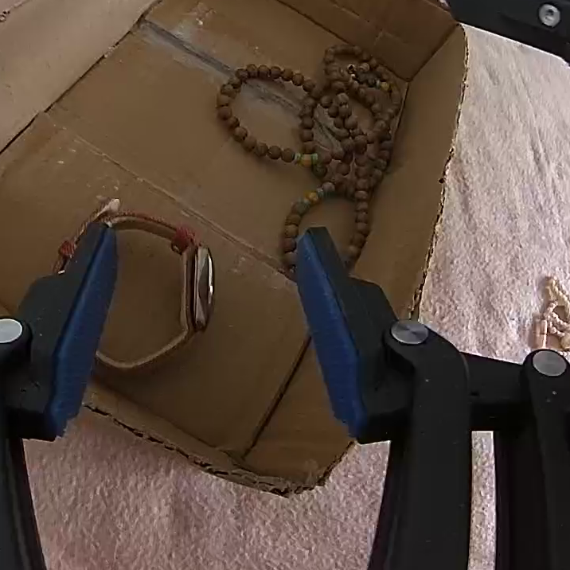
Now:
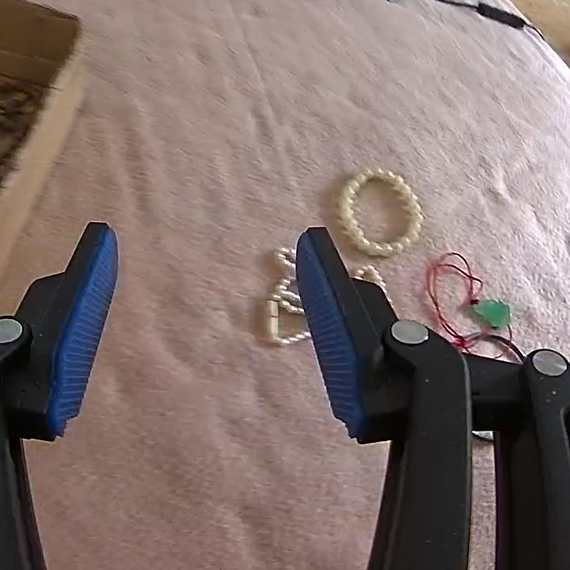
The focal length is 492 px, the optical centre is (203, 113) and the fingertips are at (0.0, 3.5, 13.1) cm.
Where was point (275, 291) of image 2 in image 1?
[546, 311]
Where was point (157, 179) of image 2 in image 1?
[474, 186]
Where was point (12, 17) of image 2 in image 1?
out of view
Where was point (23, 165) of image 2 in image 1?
[422, 149]
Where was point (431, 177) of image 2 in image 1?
out of view
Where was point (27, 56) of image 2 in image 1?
[375, 27]
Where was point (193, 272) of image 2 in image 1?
[500, 282]
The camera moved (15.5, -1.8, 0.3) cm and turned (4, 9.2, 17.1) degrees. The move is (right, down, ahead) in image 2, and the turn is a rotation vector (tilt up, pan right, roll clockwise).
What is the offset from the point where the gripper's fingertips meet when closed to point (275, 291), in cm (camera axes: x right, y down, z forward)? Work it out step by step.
In image 1: (546, 311)
Lens distortion: too large to triangulate
Depth ≈ 24.2 cm
Right of the camera ≈ 3.7 cm
Down from the camera ≈ 9.2 cm
From the fingertips = (right, down, depth) − fingertips = (3.7, 9.2, 24.2) − (0.0, 3.5, 13.1) = (3.7, 5.7, 11.1) cm
Between the fingers? no
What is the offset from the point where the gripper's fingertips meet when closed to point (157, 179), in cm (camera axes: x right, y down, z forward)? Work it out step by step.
In image 1: (474, 186)
Lens distortion: too large to triangulate
Depth ≈ 28.1 cm
Right of the camera = (x − centre x) × depth ÷ focal length = (157 − 203) × 28.1 ÷ 492 = -2.6 cm
Down from the camera = (y − centre y) × depth ÷ focal length = (179 − 113) × 28.1 ÷ 492 = 3.8 cm
From the fingertips = (right, down, depth) − fingertips = (-2.6, 3.8, 28.1) − (0.0, 3.5, 13.1) = (-2.6, 0.3, 15.0) cm
Between the fingers? no
